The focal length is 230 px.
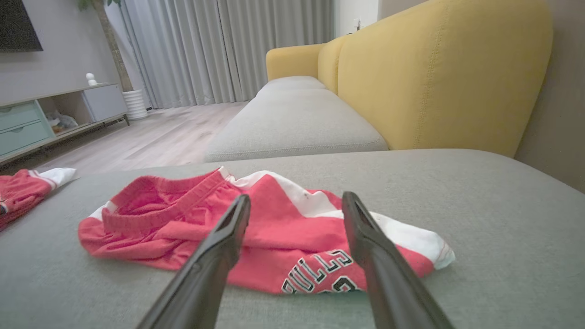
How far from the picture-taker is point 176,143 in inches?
75.92

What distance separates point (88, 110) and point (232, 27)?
7.028 feet

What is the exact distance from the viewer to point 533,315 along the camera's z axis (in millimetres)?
165

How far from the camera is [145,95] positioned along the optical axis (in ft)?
11.705

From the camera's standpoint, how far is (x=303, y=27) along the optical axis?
3.193m

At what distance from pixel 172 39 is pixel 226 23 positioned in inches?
32.23

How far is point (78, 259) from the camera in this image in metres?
0.247

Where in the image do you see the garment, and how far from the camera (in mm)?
[183,219], 250 mm

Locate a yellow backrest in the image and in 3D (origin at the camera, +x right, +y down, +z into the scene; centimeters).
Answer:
(433, 77), at (32.6, -24.3, 51.4)

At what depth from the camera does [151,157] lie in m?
1.667

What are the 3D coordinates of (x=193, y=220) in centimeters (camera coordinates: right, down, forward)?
(-10.6, 4.0, 24.2)

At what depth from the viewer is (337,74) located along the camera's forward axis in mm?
1568

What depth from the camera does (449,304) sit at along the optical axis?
0.590 feet

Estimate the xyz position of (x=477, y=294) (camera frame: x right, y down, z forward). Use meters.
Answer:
(0.155, 0.094, 0.184)

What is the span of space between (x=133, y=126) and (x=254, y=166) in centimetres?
296.8

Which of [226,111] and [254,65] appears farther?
[254,65]

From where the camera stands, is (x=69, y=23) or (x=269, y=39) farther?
(x=269, y=39)

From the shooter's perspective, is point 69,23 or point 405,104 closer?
point 405,104

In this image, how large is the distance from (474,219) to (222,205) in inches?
11.36
